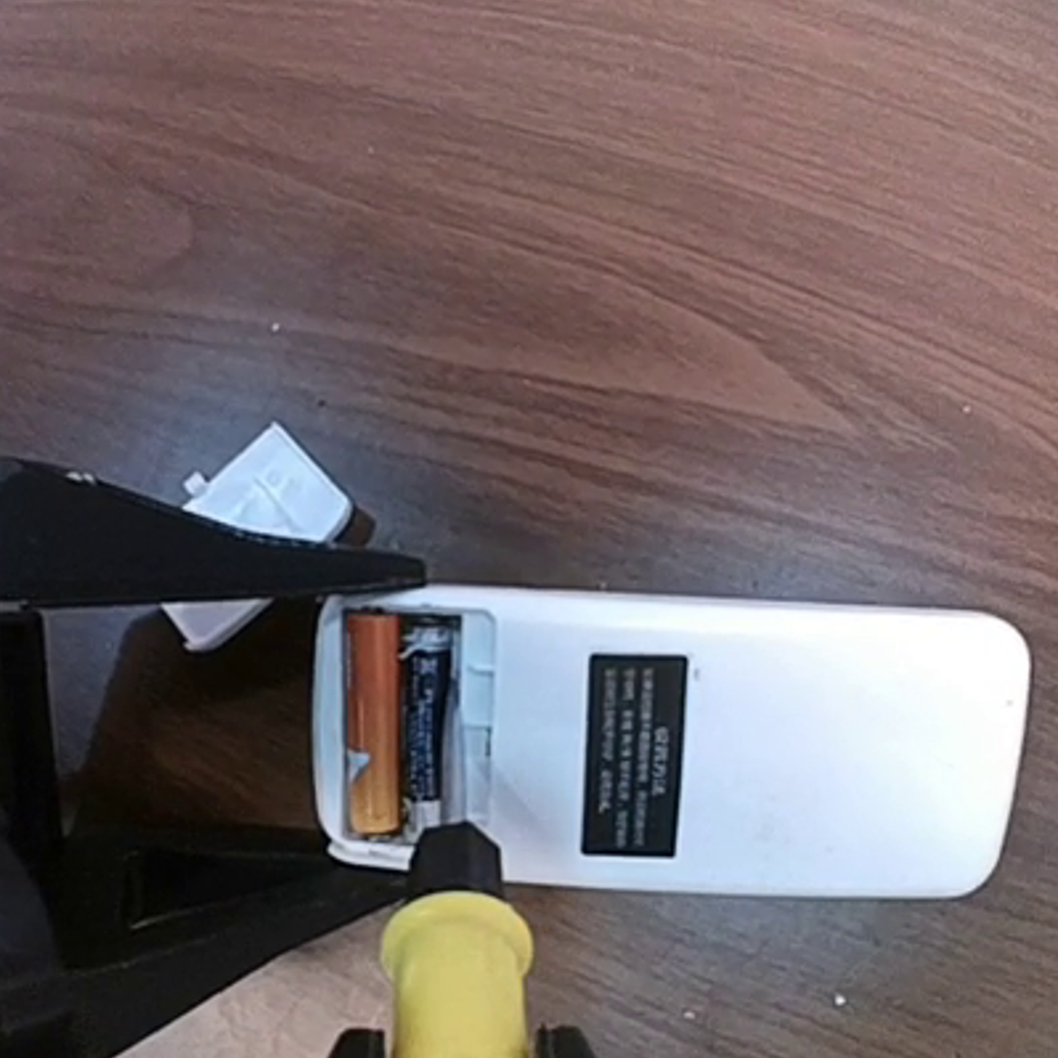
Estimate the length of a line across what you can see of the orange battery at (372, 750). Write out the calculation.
True size ≈ 4.1 cm
Opposite edges: (371, 613), (374, 833)
Size in the image = √((374 - 371)² + (833 - 613)²) = 220 px
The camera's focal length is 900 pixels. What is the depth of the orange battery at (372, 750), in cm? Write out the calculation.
Distance = focal length × true size / size in the image = 900 × 4.1 / 220 = 16.8 cm
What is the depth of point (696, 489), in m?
0.188
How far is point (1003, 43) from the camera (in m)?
0.203
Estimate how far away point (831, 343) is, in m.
0.190
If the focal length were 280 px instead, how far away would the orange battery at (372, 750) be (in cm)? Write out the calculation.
Distance = focal length × true size / size in the image = 280 × 4.1 / 220 = 5.2 cm
